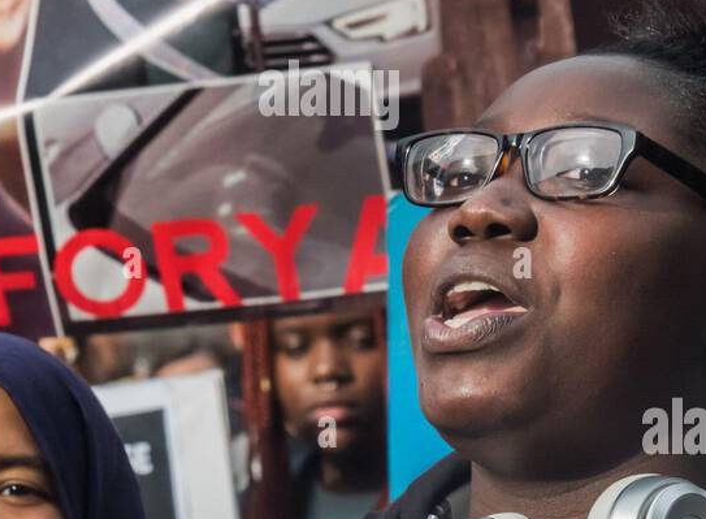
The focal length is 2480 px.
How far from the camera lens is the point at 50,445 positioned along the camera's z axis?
3150 mm

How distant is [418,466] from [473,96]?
0.83 m

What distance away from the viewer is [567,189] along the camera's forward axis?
105 inches

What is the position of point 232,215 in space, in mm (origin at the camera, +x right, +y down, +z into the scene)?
(-192, -70, 3934)

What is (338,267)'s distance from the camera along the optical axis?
3.93m

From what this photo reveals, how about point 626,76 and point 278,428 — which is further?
point 278,428

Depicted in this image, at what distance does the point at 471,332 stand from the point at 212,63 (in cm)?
132

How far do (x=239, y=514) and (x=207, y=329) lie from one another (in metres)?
0.30

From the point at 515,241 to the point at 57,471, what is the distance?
2.53ft

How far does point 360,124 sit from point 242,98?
0.19m

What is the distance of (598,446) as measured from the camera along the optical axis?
8.78 ft

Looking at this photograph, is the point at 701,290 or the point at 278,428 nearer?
the point at 701,290

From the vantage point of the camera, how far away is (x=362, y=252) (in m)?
3.92

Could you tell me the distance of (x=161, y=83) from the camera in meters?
3.91

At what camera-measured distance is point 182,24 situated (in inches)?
155

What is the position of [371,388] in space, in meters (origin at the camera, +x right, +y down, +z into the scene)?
(0.03, 0.21, 4.00)

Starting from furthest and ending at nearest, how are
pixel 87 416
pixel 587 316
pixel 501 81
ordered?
pixel 501 81, pixel 87 416, pixel 587 316

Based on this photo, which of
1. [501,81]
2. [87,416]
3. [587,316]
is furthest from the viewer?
[501,81]

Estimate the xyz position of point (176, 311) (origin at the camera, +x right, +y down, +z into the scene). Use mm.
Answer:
(-280, 82, 3936)

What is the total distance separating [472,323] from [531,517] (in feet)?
0.72

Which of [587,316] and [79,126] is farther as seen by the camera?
[79,126]

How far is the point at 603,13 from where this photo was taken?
347cm

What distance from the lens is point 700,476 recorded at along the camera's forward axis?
2682 mm
